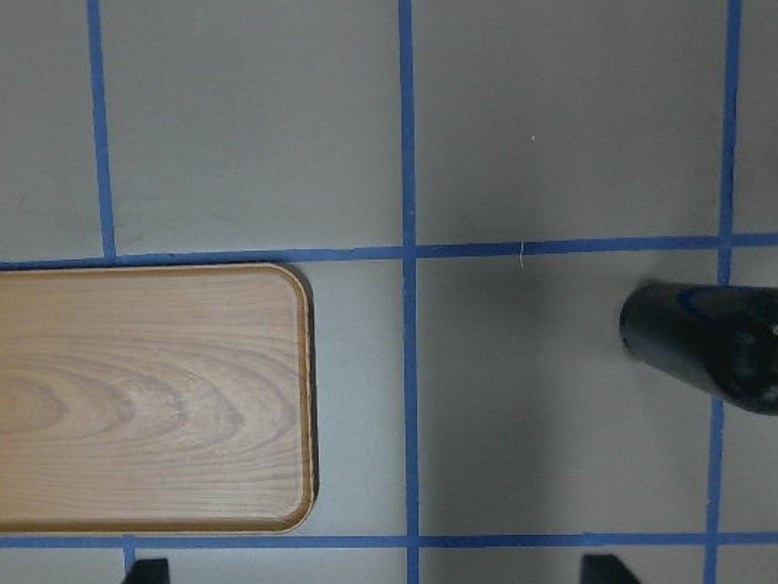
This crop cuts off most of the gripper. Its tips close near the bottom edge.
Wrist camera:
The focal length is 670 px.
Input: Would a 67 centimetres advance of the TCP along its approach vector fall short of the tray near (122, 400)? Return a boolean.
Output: false
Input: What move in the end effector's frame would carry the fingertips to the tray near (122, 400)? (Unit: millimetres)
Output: 175 millimetres left; 42 millimetres down; 394 millimetres forward
